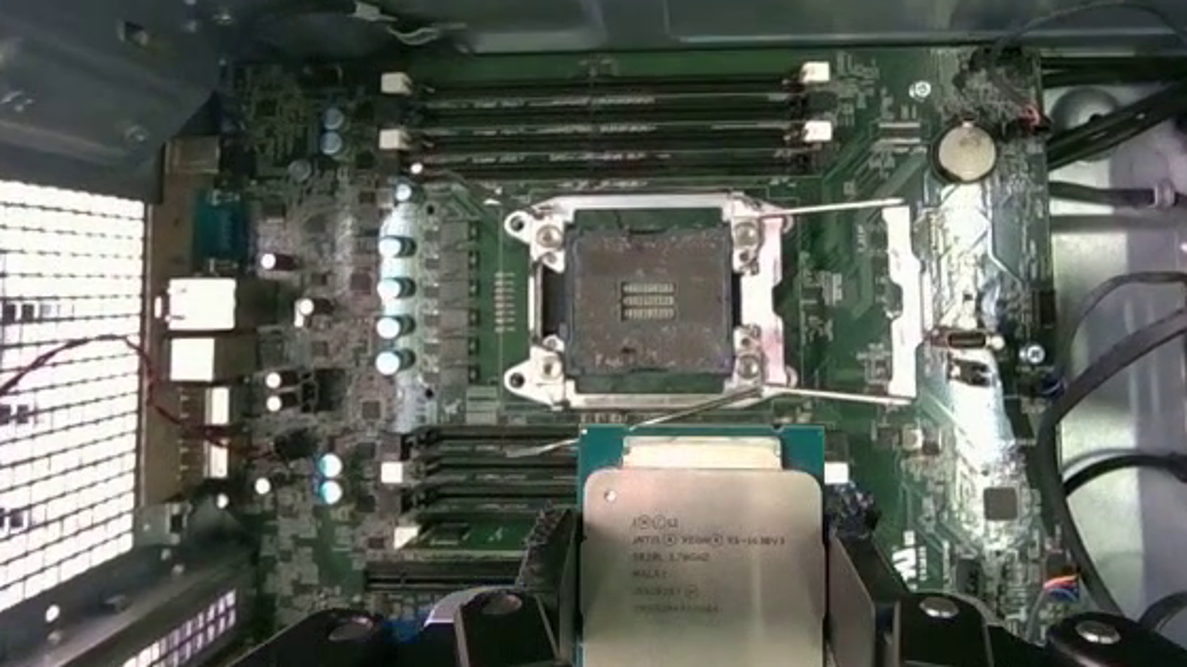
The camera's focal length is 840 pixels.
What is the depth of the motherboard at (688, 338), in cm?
30.3
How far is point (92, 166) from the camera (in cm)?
24.7
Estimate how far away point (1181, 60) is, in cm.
31.6
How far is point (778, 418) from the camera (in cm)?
29.3
